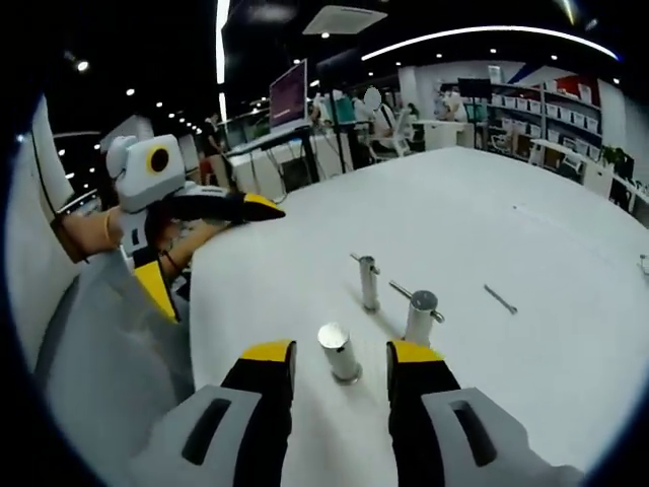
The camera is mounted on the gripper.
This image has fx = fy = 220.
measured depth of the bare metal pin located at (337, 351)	0.119 metres.
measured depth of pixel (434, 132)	2.772 metres.
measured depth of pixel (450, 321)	0.176 metres.
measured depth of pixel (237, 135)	4.115 metres.
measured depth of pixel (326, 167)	2.042 metres.
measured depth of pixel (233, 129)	4.046 metres.
